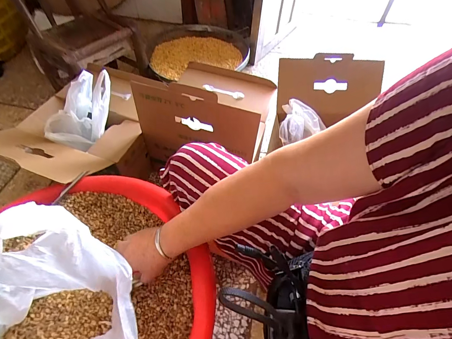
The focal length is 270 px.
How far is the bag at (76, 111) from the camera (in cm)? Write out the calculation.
Edges: (105, 69), (61, 143)
Physical span ~ 26.9 cm
Span in the image = sqrt((105 - 61)**2 + (143 - 69)**2) = 86 px
Distance = focal length * physical span / span in the image = 270 * 26.9 / 86 = 84.5 cm
